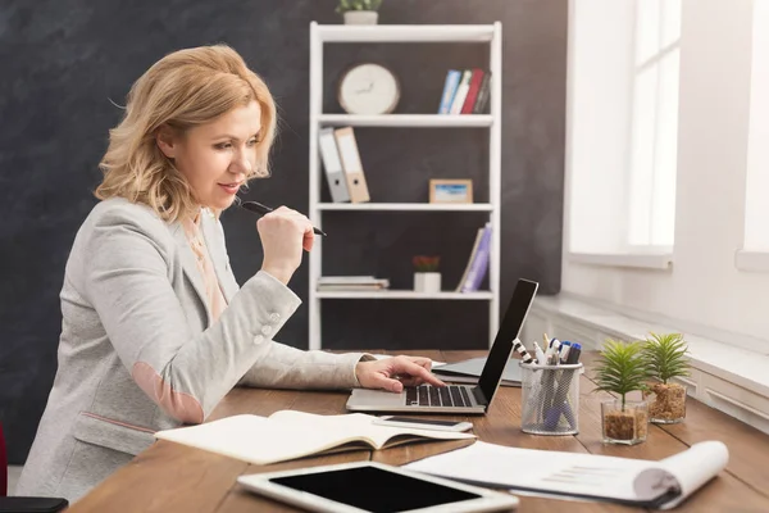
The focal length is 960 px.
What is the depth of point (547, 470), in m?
1.081
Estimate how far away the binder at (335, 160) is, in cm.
389.1
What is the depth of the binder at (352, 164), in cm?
389.1
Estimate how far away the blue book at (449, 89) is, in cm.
388.1
